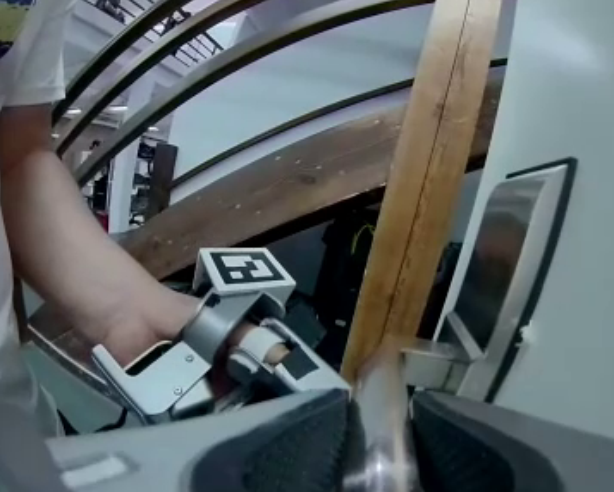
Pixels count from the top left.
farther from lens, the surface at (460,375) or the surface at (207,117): surface at (207,117)
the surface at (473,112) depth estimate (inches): 16
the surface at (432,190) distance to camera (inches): 18
